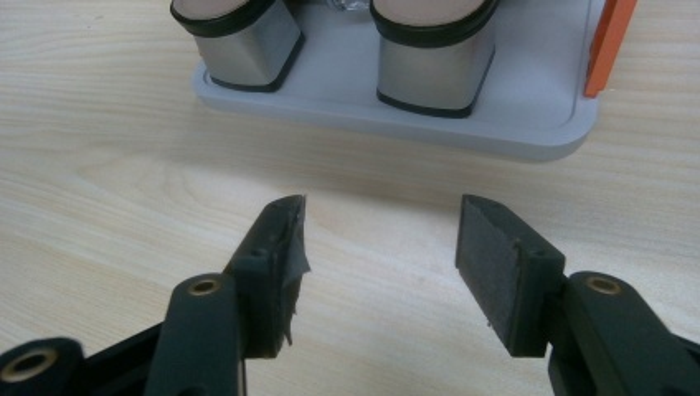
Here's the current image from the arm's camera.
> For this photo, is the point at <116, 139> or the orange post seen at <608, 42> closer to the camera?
orange post seen at <608, 42>
